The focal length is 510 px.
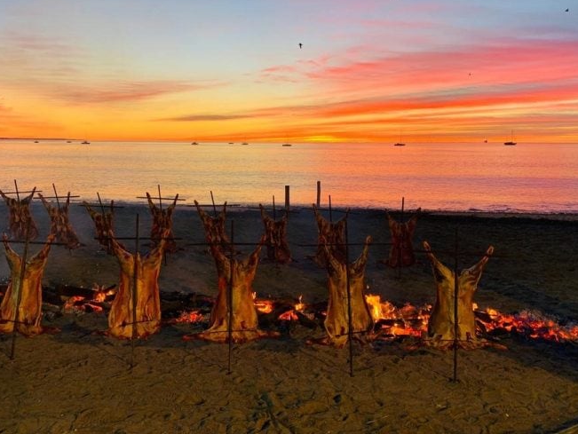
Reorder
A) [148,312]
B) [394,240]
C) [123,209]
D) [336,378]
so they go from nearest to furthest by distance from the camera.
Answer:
[336,378] → [148,312] → [394,240] → [123,209]

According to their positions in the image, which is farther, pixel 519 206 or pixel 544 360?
pixel 519 206

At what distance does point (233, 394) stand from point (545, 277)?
12.6m

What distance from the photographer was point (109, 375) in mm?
9453

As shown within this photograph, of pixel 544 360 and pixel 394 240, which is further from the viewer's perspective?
pixel 394 240

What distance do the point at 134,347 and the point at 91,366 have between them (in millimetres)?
914

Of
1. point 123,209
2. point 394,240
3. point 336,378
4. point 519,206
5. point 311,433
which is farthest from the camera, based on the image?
point 519,206

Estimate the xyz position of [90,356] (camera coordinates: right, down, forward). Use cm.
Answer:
(-393, 275, 1032)

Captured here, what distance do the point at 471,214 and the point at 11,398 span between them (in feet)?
101

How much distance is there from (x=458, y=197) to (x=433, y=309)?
45154 mm

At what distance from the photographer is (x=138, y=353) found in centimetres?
1044

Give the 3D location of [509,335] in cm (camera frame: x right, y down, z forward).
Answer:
(494, 265, 1144)

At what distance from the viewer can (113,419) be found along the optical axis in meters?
7.95

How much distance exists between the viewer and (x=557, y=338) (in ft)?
36.6

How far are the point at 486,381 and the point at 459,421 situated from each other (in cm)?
165

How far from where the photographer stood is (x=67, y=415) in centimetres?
801

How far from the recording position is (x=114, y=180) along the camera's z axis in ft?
240

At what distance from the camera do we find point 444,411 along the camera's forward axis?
8.16 m

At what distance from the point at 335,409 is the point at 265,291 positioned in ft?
24.7

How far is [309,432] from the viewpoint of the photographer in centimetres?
761

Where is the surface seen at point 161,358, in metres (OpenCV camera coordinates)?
(-2.52, 2.78, 10.27)

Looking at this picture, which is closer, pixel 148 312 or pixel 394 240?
pixel 148 312

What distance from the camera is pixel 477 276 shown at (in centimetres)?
1043
